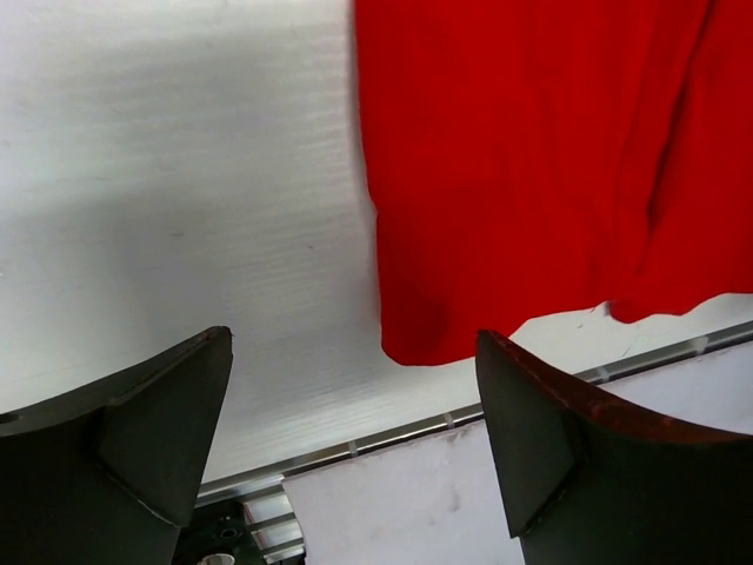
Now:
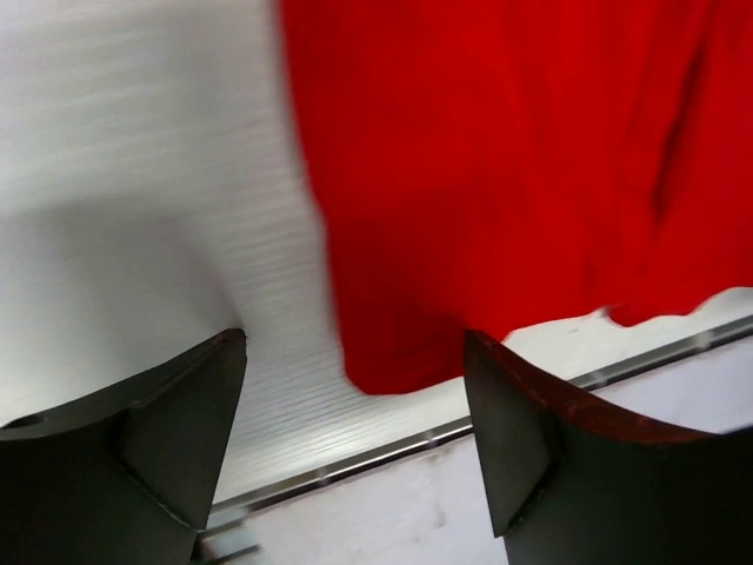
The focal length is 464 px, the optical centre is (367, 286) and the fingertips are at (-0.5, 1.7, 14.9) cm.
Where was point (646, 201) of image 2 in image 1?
[641, 211]
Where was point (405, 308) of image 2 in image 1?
[435, 292]
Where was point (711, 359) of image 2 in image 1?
[709, 362]
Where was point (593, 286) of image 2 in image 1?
[595, 284]
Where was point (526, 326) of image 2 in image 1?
[536, 319]
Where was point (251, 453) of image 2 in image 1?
[291, 422]
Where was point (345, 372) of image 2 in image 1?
[381, 347]
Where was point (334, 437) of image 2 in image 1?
[367, 411]
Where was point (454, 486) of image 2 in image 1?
[470, 470]
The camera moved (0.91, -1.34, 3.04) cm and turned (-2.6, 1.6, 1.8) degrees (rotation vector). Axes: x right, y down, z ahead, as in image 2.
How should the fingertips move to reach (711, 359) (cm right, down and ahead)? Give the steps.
Match in image 1: (709, 362)
Lens distortion: small
With the camera's turn undone = (709, 362) rotated by (2.6, -1.6, -1.8) degrees = (689, 329)
Shift in y = 329 − 359 = -30 px
Pixels from centre = 329 − 286 = 43 px
Depth = (focal length × move down − pixels from centre × move ahead) ÷ shift = (464 × (-1.34) − 43 × 3.04) ÷ (-30) = (-621.76 − 130.72) ÷ (-30) = -752.48 ÷ (-30) = 25.1 cm
Right of the camera ≈ 18.9 cm
Down from the camera ≈ 4.0 cm
From the fingertips = (right, down, depth) − fingertips = (18.9, 4.0, 25.1) − (-0.5, 1.7, 14.9) = (19.4, 2.3, 10.2) cm
Would the fingertips close on that exact spot? no
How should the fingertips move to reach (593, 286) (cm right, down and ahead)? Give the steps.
Match in image 1: (595, 284)
Lens distortion: small
With the camera's turn undone = (595, 284) rotated by (2.6, -1.6, -1.8) degrees = (579, 256)
Shift in y = 256 − 286 = -30 px
Pixels from centre = 256 − 286 = -30 px
Depth = (focal length × move down − pixels from centre × move ahead) ÷ shift = (464 × (-1.34) − (-30) × 3.04) ÷ (-30) = (-621.76 − (-91.2)) ÷ (-30) = -530.56 ÷ (-30) = 17.7 cm
Right of the camera = (x − centre x) × depth ÷ focal length = (593 − 367) × 17.7 ÷ 464 = 8.6 cm
Down from the camera = (y − centre y) × depth ÷ focal length = (286 − 286) × 17.7 ÷ 464 = 0.0 cm
From the fingertips = (right, down, depth) − fingertips = (8.6, 0.0, 17.7) − (-0.5, 1.7, 14.9) = (9.1, -1.7, 2.8) cm
Would the fingertips close on that exact spot? no
